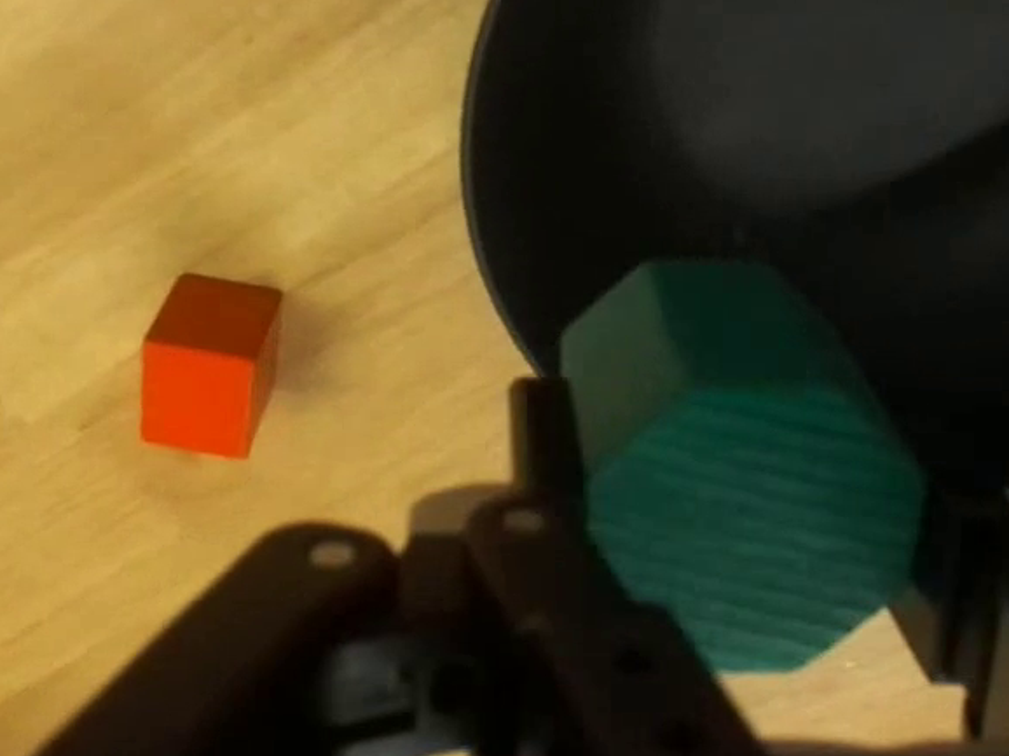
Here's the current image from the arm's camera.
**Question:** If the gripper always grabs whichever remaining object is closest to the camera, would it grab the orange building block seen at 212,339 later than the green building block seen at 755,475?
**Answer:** Yes

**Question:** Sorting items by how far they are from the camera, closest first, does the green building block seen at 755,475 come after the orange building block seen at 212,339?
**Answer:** No

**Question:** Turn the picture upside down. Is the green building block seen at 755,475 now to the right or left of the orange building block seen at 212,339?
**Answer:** Left

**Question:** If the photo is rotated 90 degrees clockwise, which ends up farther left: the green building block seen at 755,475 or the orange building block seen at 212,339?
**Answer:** The green building block

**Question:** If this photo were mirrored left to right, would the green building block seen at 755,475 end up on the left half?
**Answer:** Yes

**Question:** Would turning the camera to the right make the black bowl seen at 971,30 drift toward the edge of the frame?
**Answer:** No

